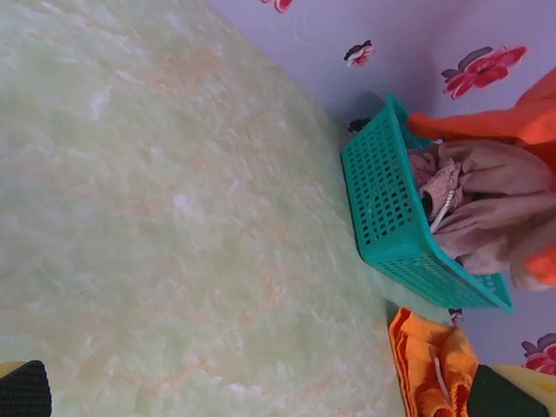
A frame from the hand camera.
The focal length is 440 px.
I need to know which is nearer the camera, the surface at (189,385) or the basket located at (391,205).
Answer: The surface at (189,385).
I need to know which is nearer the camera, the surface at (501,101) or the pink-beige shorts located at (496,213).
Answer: The pink-beige shorts located at (496,213).
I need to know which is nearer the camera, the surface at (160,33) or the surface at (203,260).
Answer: The surface at (203,260).
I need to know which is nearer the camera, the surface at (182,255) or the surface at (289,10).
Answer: The surface at (182,255).
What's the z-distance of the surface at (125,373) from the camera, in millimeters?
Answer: 251 mm.
